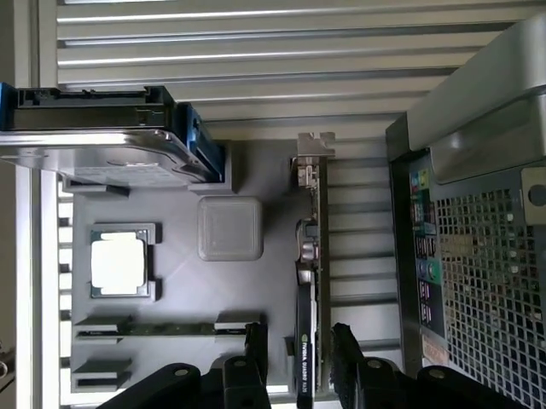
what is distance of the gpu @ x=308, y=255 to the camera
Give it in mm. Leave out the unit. 215
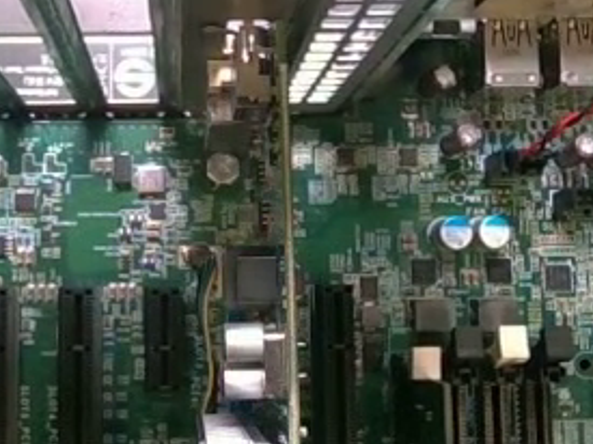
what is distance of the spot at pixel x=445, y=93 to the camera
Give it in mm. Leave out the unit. 221
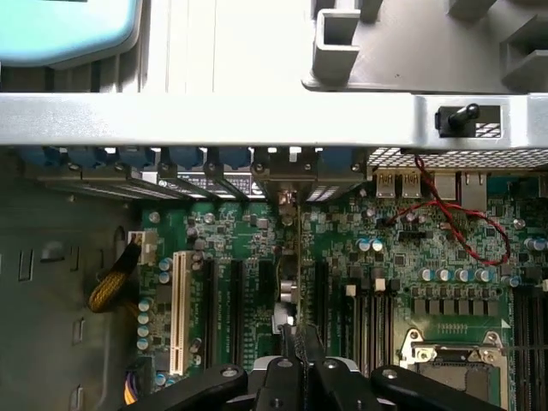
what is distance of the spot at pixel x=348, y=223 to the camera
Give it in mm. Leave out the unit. 251
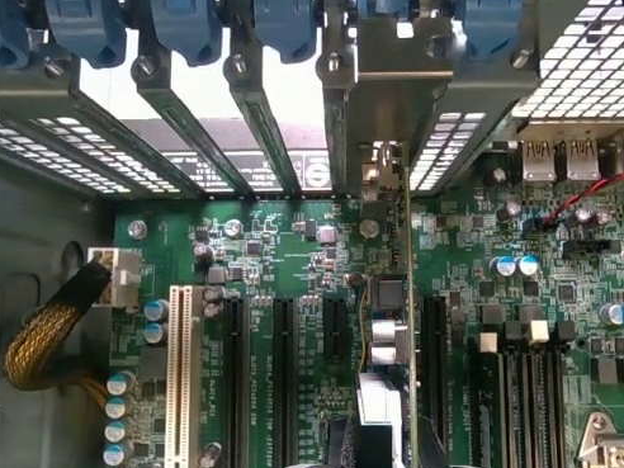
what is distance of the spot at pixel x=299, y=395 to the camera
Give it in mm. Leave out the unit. 206
